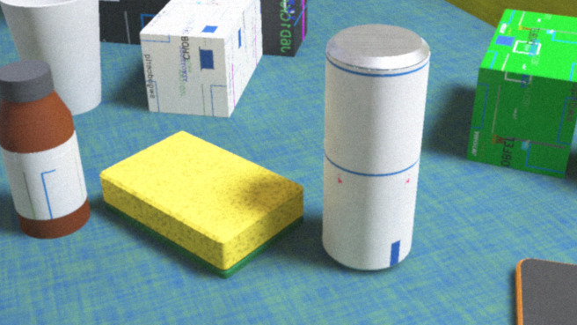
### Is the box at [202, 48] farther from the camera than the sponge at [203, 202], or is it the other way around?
box

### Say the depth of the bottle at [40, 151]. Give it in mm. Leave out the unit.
408

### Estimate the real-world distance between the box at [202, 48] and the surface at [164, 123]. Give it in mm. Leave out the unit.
69

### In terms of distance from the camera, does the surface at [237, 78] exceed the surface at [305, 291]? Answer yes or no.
yes

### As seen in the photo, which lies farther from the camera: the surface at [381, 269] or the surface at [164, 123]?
surface at [164, 123]

